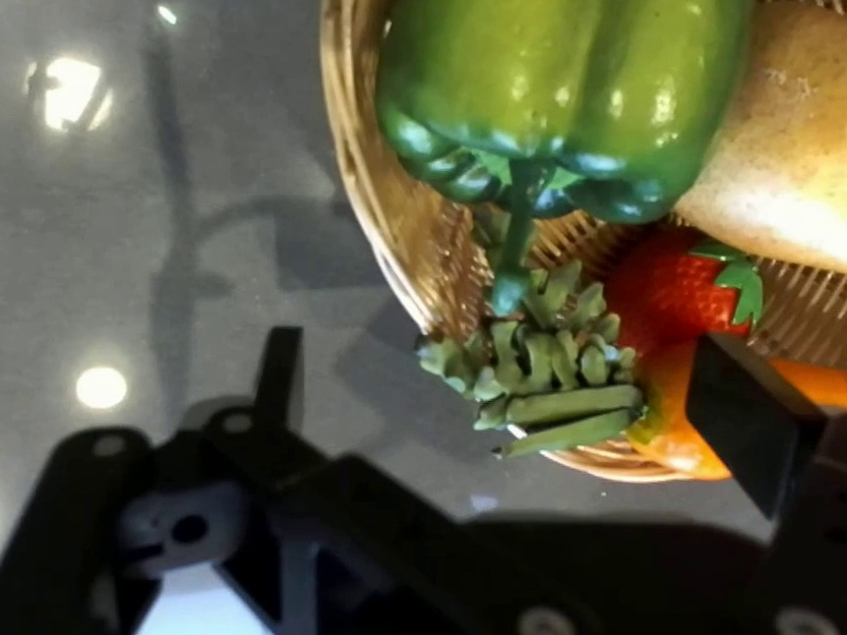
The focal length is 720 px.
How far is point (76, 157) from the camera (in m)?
0.214
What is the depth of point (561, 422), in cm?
20.5
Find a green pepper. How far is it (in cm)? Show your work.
Pixel: (566, 43)
Opposite edges: (379, 120), (721, 120)
Apparent size = 721 − 379 = 342 px
True size ≈ 7.3 cm
Depth = focal length × true size ÷ apparent size = 720 × 7.3 ÷ 342 = 15.4 cm
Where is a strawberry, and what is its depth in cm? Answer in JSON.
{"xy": [684, 292], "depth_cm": 22.5}
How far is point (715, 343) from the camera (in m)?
0.151
